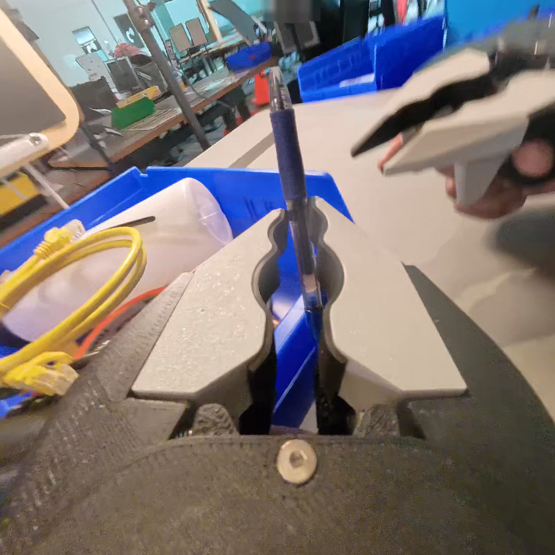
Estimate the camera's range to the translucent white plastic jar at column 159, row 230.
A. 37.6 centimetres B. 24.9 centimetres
B.
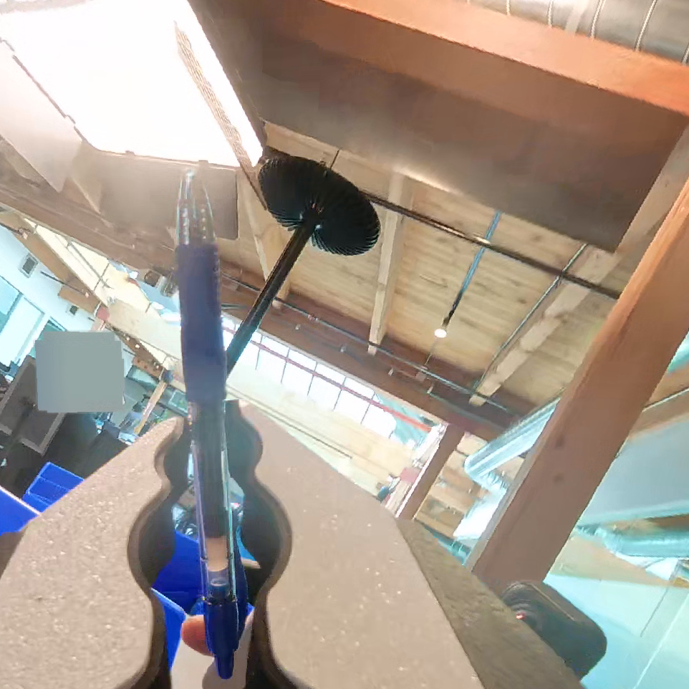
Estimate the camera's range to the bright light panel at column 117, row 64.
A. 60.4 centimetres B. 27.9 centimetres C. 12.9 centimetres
A.
